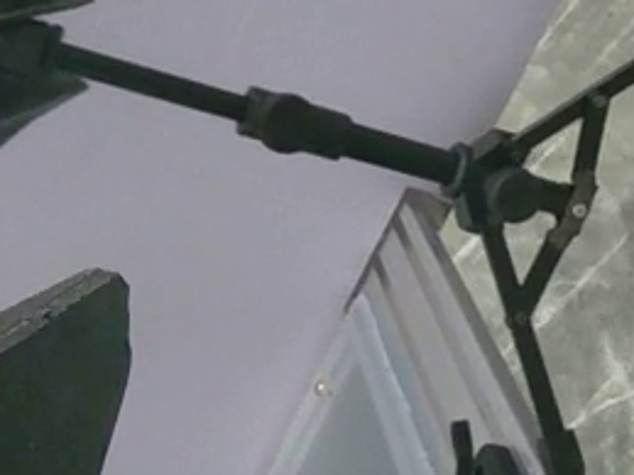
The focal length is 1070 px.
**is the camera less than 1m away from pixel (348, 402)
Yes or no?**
yes

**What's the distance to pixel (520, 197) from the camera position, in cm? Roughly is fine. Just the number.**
41

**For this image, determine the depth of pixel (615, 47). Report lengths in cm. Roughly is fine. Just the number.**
48

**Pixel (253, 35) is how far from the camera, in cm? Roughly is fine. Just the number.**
57

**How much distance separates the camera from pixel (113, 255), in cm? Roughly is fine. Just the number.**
63

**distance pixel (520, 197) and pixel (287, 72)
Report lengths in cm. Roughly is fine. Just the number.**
21

